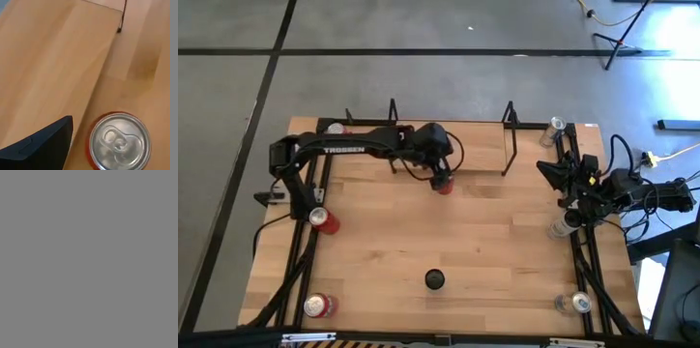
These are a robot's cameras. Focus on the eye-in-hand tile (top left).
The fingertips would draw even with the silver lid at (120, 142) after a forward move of 4.6 in.
